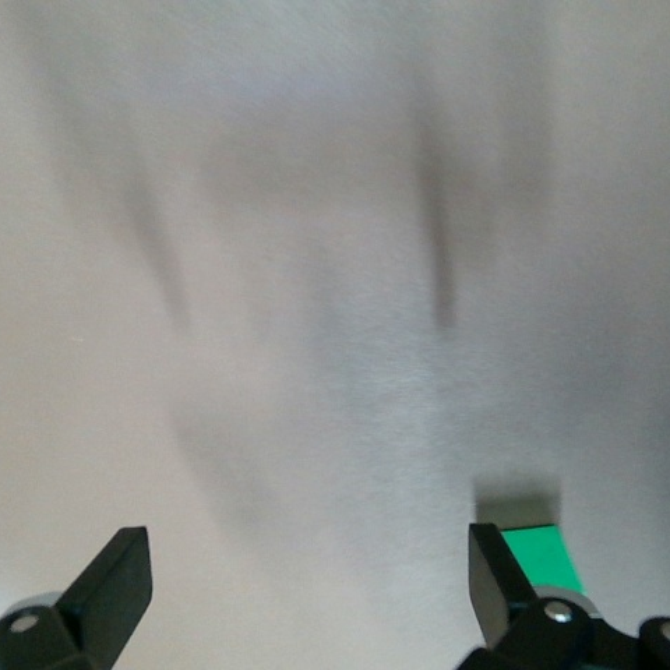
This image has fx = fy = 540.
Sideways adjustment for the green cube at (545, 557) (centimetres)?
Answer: 9.0 centimetres right
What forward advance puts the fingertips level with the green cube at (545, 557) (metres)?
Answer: 0.044 metres
